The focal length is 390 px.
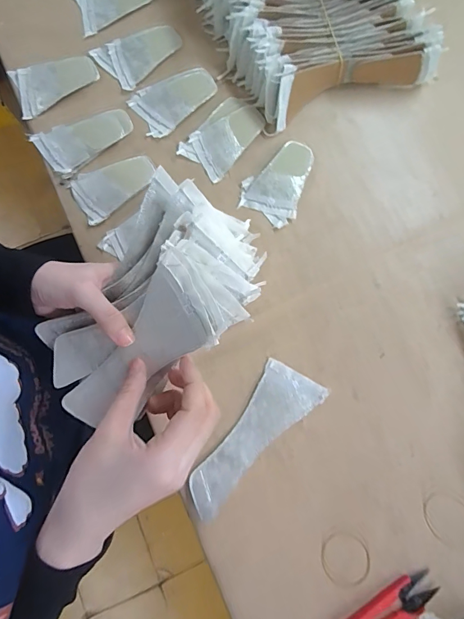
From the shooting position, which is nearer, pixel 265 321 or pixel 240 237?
pixel 240 237

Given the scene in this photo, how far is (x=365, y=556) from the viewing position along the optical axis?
0.434m

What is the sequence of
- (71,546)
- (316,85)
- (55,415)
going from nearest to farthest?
(71,546), (55,415), (316,85)

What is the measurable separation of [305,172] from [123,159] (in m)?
0.208

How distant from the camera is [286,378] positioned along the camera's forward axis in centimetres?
43.3

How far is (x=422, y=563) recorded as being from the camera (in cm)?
43.6

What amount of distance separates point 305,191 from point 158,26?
0.889 ft

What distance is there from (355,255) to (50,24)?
465 millimetres

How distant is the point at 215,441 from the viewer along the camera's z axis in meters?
0.421

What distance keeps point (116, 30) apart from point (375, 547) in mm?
624

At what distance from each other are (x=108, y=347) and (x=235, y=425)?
16.6cm

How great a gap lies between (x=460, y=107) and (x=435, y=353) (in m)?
0.300

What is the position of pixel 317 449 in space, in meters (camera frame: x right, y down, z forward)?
(0.084, 0.134, 0.434)

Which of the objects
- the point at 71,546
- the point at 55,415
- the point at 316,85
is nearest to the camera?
the point at 71,546

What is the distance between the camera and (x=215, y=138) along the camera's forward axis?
42.1 centimetres

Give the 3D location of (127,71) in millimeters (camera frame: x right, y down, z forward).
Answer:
(-124, -285, 420)

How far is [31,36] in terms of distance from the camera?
422 millimetres

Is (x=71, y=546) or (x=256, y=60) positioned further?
(x=256, y=60)

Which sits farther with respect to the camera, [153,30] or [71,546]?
[153,30]

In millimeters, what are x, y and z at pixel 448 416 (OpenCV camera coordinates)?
(220, 103, 444)

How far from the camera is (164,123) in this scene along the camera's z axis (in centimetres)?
41.9

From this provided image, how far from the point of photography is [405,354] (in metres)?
0.445

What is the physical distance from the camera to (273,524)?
424 mm
